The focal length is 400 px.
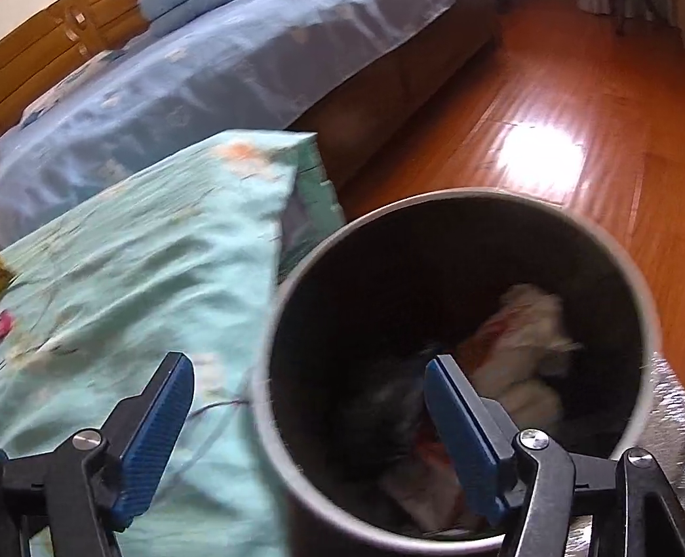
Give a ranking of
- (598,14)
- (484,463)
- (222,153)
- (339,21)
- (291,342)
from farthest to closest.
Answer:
1. (598,14)
2. (339,21)
3. (222,153)
4. (291,342)
5. (484,463)

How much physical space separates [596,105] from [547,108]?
170 mm

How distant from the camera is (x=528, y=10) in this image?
62.94 inches

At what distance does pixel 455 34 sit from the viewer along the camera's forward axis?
1.103m

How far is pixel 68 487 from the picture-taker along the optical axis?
0.185ft

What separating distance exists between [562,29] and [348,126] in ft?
4.354

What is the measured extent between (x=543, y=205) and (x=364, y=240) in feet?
0.367

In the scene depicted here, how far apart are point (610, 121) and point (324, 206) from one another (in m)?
0.959

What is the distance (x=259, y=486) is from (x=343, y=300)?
0.127m

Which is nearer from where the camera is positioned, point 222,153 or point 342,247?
point 342,247

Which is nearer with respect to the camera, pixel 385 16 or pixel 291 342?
pixel 291 342

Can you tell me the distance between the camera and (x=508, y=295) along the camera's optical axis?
269 mm

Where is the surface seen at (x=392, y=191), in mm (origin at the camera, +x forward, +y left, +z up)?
(985, -126, 213)

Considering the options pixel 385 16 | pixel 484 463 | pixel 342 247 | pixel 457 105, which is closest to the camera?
pixel 484 463

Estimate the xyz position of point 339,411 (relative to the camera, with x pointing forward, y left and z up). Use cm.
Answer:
(25.1, 0.1, -8.6)

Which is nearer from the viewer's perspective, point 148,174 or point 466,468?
point 466,468

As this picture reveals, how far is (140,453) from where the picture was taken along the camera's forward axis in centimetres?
7.7

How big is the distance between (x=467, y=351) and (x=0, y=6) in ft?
9.476

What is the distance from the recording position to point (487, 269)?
0.266 metres

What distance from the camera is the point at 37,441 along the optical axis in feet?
0.607

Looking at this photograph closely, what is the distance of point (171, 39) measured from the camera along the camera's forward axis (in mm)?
1122

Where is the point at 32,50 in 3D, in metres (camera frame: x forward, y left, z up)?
(1.572, 1.815, 1.339)

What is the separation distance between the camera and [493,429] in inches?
3.34
